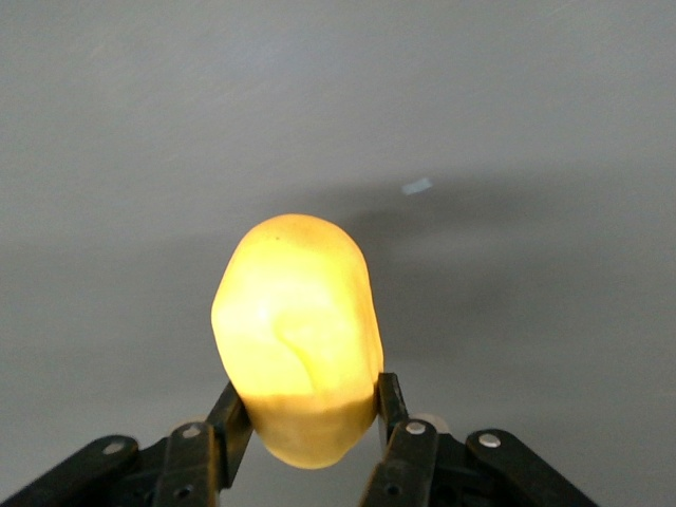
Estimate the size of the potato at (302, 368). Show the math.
True size ≈ 8.8 cm
Endpoints: (274, 217), (321, 465)
Size in the image = √((321 - 274)² + (465 - 217)²) = 252 px
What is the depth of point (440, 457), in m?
0.110
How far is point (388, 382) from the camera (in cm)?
14.8
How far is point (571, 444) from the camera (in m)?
0.284
